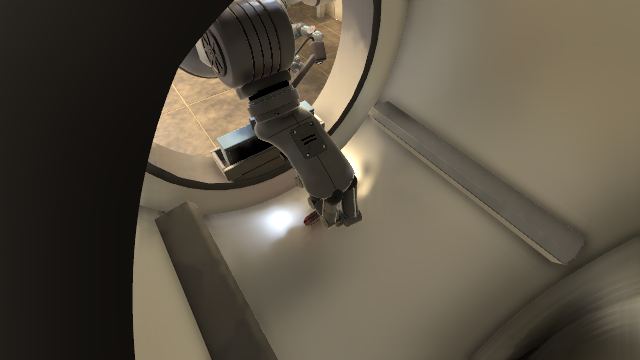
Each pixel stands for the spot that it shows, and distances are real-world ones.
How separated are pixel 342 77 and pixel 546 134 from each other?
0.313 m

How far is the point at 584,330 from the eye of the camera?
7.70 inches

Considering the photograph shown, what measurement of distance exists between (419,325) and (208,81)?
122.0 centimetres

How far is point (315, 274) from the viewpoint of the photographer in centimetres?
39.1

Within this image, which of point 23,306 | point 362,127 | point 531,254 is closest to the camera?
point 23,306

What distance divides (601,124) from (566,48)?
0.286ft

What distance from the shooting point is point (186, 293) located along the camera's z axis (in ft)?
0.841

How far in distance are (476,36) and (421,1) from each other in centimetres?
8.9

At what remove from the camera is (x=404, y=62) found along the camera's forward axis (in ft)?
1.349

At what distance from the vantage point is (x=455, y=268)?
0.381 metres

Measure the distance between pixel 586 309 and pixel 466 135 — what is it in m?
0.235

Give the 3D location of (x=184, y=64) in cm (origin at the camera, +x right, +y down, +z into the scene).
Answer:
(-18.5, -15.8, 34.6)

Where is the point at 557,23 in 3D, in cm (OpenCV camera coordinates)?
(22.2, -14.6, 23.7)

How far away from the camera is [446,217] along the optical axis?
1.315ft

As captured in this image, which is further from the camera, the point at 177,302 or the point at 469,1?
the point at 469,1

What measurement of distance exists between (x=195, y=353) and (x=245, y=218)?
0.226 meters

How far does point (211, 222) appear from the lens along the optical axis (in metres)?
0.383

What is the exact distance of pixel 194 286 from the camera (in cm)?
26.0

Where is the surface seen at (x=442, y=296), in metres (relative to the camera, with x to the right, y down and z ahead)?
(0.181, 0.172, 0.374)

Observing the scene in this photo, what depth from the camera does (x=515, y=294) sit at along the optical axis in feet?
1.132

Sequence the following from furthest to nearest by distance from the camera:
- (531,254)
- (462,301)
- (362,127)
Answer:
(362,127) > (462,301) > (531,254)

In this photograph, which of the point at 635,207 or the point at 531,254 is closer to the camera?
the point at 635,207

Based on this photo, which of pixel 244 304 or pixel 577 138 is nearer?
pixel 244 304
